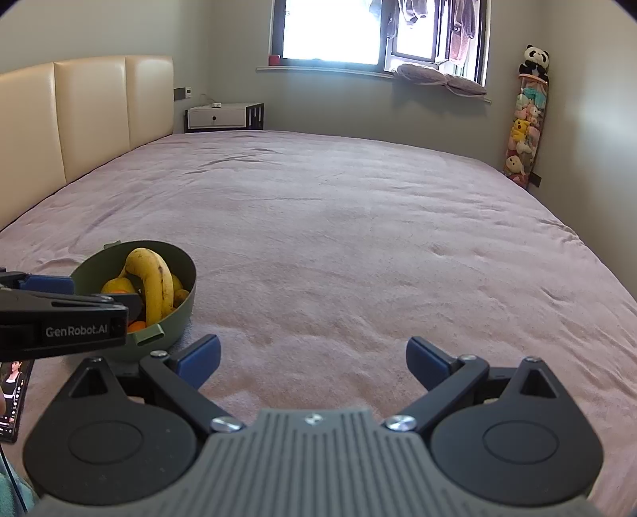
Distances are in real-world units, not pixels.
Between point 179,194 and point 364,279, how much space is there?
58.2 cm

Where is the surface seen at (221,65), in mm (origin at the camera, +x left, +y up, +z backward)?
(756, 1635, -1908)

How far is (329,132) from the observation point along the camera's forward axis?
7.085 feet

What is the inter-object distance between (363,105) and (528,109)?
1.339m

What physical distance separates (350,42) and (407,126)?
0.865m

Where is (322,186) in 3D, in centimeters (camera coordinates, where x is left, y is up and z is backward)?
(-2.1, 23.1, -82.7)

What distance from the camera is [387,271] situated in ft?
1.628

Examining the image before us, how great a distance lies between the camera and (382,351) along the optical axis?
357 millimetres

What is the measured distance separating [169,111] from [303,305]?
1678 millimetres

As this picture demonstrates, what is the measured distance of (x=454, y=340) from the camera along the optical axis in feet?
1.211

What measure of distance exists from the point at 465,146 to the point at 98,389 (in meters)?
2.593

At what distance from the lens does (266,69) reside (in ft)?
6.331

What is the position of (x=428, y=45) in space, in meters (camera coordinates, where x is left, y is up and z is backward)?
(-1.264, 2.476, -2.443)

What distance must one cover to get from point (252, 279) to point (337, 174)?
1.910ft

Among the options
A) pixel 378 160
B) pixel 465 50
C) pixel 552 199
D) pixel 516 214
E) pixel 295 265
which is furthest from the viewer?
pixel 465 50

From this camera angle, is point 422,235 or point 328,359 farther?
point 422,235

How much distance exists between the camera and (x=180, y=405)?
62 millimetres

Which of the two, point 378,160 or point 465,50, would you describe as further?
point 465,50

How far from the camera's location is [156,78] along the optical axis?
1.234 meters

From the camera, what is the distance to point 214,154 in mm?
1116

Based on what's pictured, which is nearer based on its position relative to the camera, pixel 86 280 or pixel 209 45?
pixel 86 280

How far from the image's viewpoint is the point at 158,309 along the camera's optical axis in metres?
0.307

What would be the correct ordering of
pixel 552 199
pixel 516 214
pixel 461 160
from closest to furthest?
pixel 516 214 → pixel 461 160 → pixel 552 199
